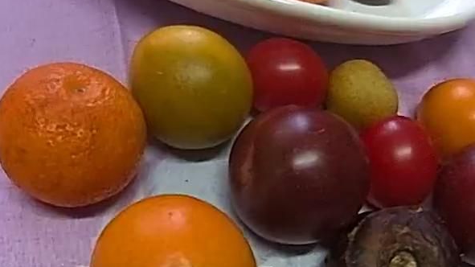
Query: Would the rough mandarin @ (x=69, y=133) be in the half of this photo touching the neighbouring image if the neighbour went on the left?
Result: yes
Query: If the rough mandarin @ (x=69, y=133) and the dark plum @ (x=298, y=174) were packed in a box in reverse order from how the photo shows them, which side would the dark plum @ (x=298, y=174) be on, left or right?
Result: left
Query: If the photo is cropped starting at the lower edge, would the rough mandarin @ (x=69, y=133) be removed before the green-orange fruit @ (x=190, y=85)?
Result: yes
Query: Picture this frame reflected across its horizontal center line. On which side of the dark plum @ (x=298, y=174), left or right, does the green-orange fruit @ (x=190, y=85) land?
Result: left
